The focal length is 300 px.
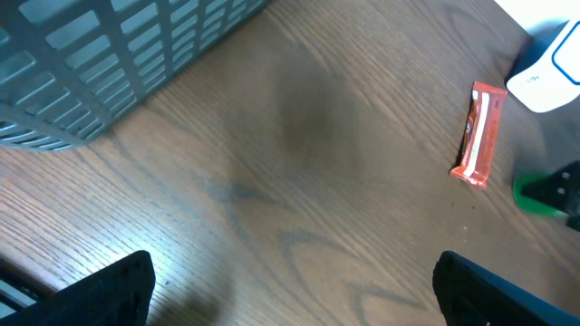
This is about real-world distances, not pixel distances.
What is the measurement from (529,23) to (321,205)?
530 millimetres

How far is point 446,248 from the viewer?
40.9cm

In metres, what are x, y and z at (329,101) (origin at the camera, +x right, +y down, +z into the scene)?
(0.050, -0.082, 0.395)

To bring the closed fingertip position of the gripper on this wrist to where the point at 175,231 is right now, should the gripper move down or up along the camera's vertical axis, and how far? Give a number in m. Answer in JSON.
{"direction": "down", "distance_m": 0.040}

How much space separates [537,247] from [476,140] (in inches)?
8.02

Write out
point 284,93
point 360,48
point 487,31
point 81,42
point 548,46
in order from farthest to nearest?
point 487,31 → point 548,46 → point 360,48 → point 284,93 → point 81,42

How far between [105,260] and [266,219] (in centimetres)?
16.9

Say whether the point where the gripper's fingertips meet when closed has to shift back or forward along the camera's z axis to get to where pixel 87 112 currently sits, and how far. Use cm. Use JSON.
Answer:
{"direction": "forward", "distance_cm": 13.1}

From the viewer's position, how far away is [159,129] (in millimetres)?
328

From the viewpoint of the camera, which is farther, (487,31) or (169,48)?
(487,31)

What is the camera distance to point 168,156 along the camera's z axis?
32.6 centimetres

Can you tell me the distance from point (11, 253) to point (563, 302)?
0.718 meters

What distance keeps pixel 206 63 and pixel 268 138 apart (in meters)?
0.117

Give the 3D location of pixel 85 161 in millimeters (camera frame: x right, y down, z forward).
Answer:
(-214, -2, 302)

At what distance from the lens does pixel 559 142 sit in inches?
20.20

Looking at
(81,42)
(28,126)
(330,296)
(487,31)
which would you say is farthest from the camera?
(487,31)

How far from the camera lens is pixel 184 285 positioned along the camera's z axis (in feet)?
1.015

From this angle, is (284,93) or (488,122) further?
(488,122)

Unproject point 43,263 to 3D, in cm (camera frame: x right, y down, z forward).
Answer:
(-23.8, 9.6, 27.8)

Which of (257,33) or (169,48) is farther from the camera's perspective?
(257,33)

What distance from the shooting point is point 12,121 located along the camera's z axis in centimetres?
16.8

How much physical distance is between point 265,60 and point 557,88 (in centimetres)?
45.5

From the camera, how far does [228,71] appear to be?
1.187 ft

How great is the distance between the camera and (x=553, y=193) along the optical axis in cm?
35.9

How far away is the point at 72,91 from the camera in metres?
0.187

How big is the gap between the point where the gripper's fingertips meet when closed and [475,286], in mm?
52

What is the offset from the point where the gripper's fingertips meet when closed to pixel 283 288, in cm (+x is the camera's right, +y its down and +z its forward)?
(-0.9, 11.0, 24.2)
